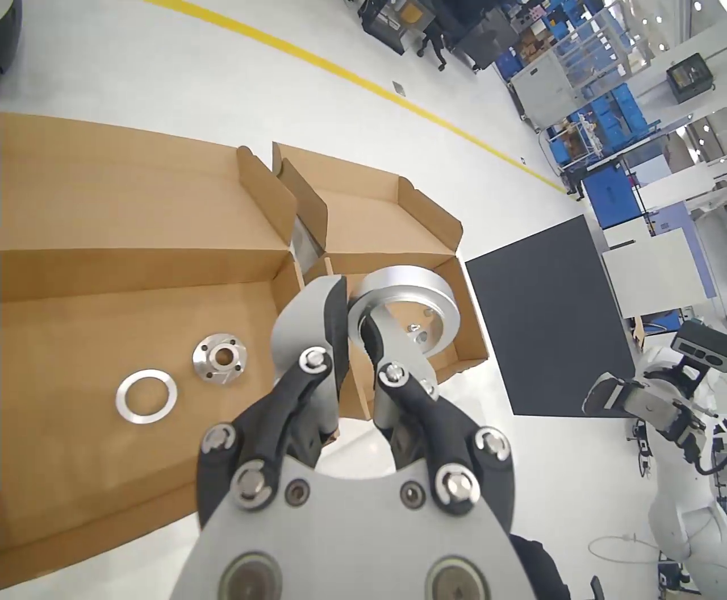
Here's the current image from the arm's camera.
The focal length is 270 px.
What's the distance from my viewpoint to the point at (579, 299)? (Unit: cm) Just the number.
97.5

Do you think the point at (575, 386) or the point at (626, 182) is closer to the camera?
point at (575, 386)

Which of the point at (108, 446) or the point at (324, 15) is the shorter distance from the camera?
point at (108, 446)

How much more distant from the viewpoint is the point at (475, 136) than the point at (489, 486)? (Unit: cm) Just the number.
301.8

